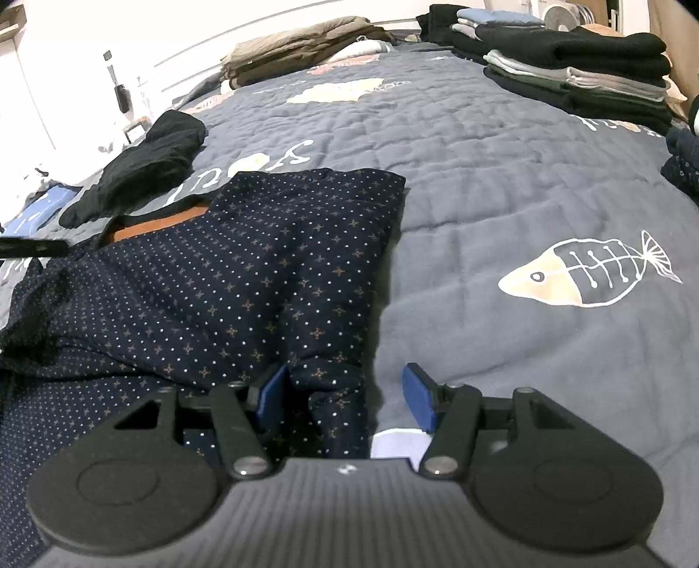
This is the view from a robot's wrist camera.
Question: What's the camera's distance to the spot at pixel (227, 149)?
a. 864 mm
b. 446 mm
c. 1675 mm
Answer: b. 446 mm

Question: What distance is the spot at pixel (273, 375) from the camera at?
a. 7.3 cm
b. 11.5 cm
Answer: b. 11.5 cm

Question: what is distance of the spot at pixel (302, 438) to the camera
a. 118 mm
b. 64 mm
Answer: a. 118 mm

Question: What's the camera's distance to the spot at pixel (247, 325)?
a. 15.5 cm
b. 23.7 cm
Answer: a. 15.5 cm

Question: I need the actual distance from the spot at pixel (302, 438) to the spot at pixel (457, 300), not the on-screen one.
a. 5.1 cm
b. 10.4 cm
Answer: b. 10.4 cm

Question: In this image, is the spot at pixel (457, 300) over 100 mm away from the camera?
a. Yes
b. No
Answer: a. Yes

